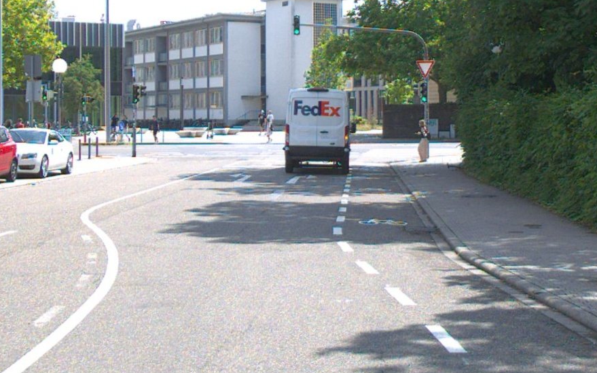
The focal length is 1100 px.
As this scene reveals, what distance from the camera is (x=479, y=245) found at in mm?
13620

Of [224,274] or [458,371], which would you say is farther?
[224,274]

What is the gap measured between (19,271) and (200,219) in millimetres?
6433

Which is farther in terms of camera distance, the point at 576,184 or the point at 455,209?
the point at 455,209

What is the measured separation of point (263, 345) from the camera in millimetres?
7646

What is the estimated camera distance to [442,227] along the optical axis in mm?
16442

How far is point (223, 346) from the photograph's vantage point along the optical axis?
24.9ft

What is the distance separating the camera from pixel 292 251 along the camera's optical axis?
13.2 meters

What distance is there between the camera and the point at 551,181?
20015 mm

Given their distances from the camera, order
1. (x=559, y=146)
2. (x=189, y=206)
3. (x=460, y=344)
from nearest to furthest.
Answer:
(x=460, y=344), (x=559, y=146), (x=189, y=206)

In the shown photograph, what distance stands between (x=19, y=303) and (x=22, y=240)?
521 centimetres

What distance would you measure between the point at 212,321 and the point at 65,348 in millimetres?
1424

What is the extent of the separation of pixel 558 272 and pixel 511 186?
550 inches

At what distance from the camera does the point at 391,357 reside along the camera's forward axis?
23.9ft

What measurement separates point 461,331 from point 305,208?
463 inches

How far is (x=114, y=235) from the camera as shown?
49.2 feet

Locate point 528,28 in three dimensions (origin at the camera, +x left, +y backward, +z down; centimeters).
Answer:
(-510, -2413, -334)

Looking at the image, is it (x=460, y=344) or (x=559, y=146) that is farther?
(x=559, y=146)

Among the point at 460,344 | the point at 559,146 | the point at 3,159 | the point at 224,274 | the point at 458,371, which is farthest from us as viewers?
the point at 3,159

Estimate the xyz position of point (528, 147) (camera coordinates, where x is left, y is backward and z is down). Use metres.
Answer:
(-4.63, -22.02, -0.74)

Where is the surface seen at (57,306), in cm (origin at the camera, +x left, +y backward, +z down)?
(200, -922, 94)

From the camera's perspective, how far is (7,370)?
22.6ft

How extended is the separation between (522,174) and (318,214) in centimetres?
612
